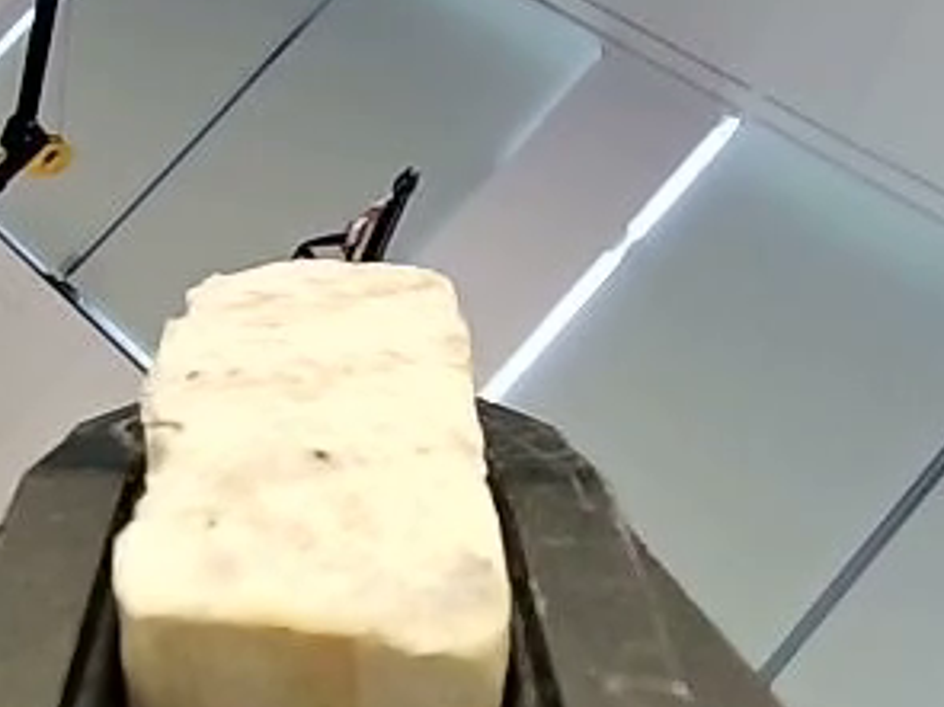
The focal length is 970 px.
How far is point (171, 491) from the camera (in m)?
0.069
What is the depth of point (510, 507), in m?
0.070
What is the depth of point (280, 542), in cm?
6.4
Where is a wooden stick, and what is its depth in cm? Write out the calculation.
Position in the image: (308, 571)
Endpoints: (123, 649), (507, 649)
Span in the image = 507 - 123 = 384 px
Physical span ≈ 2.4 cm
Depth = focal length * physical span / span in the image = 970 * 2.4 / 384 = 6.1 cm
